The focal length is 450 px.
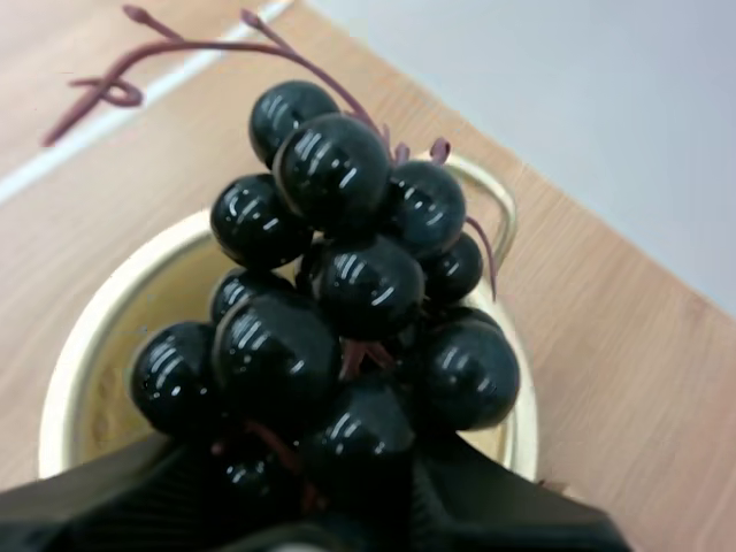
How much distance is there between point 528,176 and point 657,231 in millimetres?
83

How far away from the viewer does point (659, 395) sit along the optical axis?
0.23m

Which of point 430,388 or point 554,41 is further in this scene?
point 554,41

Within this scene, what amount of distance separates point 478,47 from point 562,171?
0.11 m

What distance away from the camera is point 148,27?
11.72 inches

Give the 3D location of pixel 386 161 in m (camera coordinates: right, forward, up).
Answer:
(0.003, 0.089, 0.024)

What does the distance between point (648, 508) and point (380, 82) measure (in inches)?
11.25

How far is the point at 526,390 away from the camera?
15.4 cm

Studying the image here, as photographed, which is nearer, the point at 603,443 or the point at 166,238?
the point at 166,238

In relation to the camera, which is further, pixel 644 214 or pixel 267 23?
pixel 267 23

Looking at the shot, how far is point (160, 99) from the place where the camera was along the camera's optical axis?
0.908ft

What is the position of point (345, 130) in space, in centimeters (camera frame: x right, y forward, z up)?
(-0.5, 8.4, 2.8)

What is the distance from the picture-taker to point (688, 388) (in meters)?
0.23

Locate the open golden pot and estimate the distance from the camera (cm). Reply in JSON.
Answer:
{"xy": [81, 358], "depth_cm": 14.9}

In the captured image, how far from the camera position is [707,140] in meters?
0.30

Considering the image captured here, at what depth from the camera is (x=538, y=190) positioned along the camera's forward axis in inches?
10.77

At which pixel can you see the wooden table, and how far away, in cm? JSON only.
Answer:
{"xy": [621, 346], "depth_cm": 24.0}

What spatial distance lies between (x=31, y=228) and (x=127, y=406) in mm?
140

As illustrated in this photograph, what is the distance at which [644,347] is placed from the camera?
24.1 centimetres
